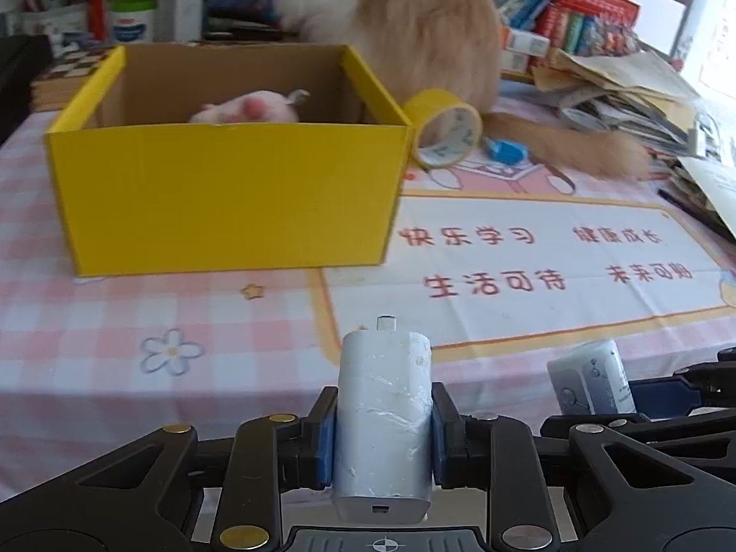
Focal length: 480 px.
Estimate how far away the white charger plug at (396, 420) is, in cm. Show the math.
Physical span ≈ 2.4 cm
Endpoints: (336, 420), (430, 420)
Span in pixels = 430 − 336 = 94 px
Distance from the camera = focal length × physical span ÷ span in pixels = 480 × 2.4 ÷ 94 = 12.3 cm
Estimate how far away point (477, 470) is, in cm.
9.5
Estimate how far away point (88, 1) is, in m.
0.648
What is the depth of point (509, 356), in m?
0.327
